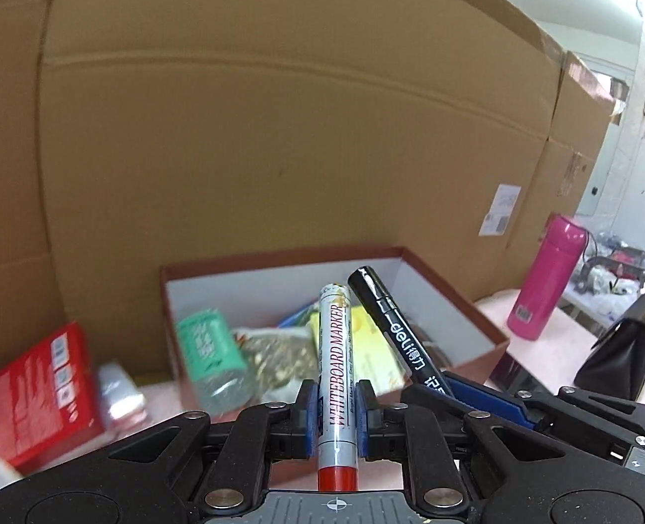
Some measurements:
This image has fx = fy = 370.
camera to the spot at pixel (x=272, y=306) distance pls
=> It's 40.6 centimeters away.
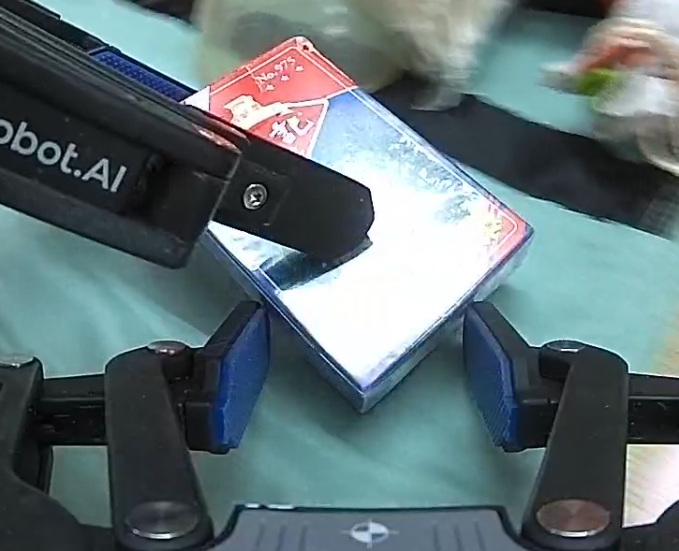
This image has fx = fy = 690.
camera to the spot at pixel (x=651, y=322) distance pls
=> It's 17.1 centimeters away.
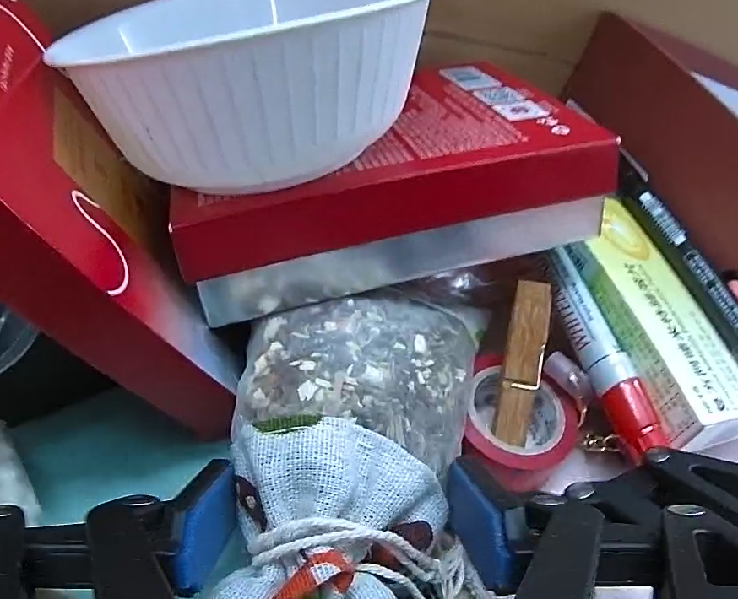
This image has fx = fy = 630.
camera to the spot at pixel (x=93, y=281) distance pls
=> It's 12.3 centimeters away.
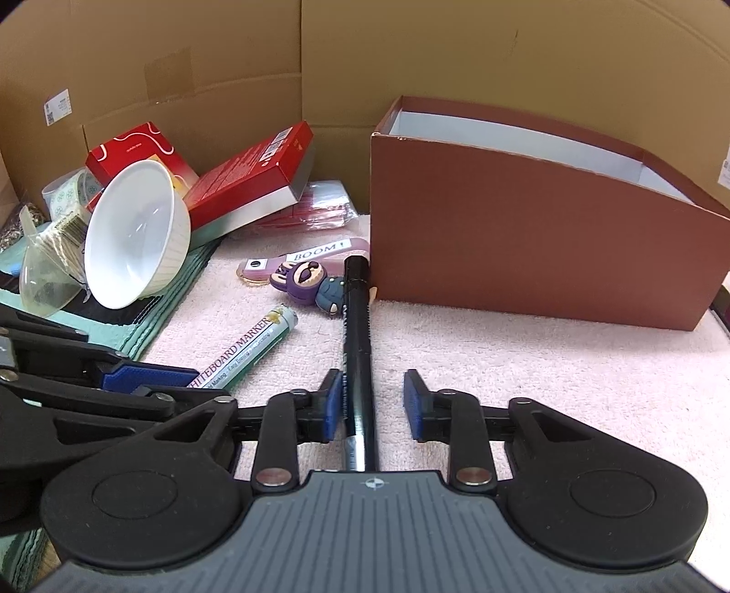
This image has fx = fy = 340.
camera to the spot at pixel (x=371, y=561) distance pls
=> It's 3.9 centimeters away.
